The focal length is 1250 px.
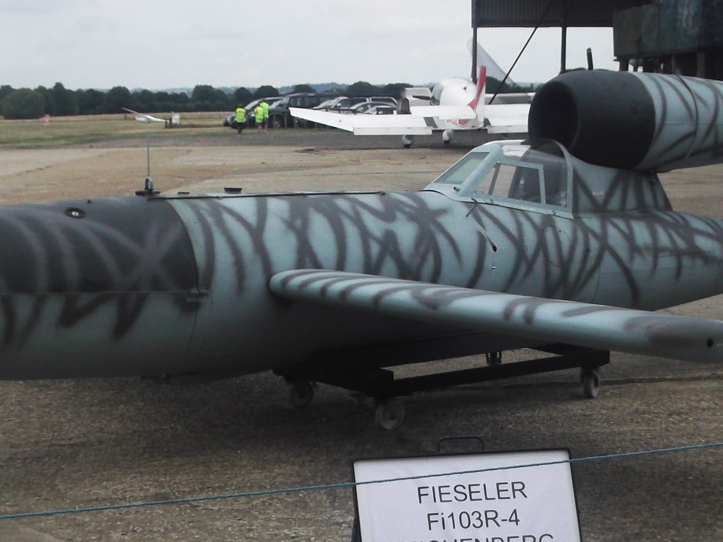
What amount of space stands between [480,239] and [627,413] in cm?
152

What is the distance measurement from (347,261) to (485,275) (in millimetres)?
981

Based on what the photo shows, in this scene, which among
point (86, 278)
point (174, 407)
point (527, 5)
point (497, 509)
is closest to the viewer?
point (497, 509)

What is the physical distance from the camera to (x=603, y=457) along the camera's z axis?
5.25 metres

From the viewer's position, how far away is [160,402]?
8.65 metres

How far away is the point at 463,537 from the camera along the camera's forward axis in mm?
4255

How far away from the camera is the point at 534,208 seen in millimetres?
8635

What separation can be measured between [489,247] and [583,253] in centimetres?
80

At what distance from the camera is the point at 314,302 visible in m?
7.29

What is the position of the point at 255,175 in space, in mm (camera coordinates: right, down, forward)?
(-2559, -2272, 30312)

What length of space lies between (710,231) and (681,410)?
1.66m

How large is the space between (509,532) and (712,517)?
2.38 m

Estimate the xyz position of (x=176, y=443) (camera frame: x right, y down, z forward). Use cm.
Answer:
(-115, 107, 765)

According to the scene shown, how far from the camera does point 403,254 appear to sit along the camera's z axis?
7.87 m

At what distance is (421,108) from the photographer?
46879 mm

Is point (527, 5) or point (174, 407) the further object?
point (527, 5)

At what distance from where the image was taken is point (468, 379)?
26.8ft

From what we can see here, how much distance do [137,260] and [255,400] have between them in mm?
2048

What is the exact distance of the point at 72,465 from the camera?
721 centimetres

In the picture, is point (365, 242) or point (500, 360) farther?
point (500, 360)

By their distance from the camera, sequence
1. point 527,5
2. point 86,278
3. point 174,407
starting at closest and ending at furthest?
point 86,278 < point 174,407 < point 527,5

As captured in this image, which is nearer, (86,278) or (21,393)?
(86,278)

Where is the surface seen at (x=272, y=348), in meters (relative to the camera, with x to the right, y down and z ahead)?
(-0.54, 0.47, 7.57)
